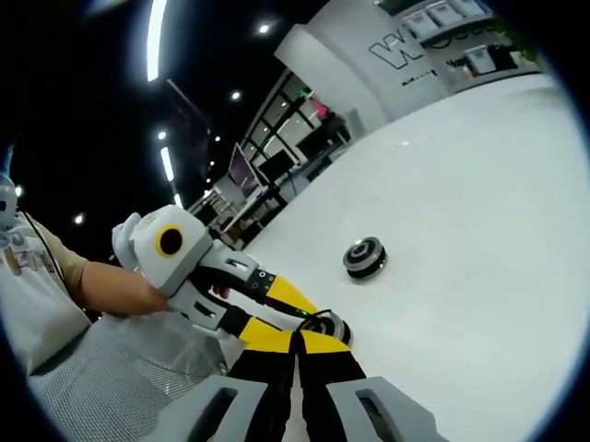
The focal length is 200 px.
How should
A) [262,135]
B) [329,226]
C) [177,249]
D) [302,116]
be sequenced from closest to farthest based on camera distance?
1. [177,249]
2. [329,226]
3. [302,116]
4. [262,135]

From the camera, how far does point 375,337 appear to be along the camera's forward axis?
0.114m

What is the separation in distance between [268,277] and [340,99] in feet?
7.467

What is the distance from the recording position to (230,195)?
13.715 ft

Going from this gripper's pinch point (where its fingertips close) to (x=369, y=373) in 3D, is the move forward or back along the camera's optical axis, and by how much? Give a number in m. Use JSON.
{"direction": "back", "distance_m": 0.032}

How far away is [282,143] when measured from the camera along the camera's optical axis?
138.98 inches

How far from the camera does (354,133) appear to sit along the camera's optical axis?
1.939 metres

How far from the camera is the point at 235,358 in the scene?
0.192m

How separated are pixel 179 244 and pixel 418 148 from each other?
0.441 m

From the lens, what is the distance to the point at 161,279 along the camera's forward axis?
0.129m

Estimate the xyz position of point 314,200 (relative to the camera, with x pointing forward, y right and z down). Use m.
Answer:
(0.541, 0.048, -0.094)

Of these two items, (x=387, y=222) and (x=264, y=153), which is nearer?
(x=387, y=222)

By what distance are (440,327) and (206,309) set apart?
17.2cm

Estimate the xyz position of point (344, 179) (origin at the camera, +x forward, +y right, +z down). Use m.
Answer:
(0.521, 0.131, -0.153)

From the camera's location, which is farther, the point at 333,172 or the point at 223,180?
the point at 223,180

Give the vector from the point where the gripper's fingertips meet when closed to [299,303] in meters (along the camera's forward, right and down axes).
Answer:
(0.017, -0.003, -0.008)

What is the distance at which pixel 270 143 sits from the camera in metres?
3.666

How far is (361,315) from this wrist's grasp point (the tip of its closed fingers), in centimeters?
4.9

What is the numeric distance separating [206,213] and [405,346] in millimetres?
3436

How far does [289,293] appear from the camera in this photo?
148 millimetres

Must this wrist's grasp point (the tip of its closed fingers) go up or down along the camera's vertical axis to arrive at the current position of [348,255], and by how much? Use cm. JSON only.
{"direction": "up", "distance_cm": 4.0}

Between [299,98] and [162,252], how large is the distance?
342.0cm

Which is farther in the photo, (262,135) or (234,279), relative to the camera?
(262,135)

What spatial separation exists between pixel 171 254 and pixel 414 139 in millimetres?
540

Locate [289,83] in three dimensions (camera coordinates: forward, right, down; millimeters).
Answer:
(2534, -147, -2515)

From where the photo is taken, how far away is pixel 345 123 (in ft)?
6.388

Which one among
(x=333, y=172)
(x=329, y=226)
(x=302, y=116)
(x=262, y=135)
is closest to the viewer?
(x=329, y=226)
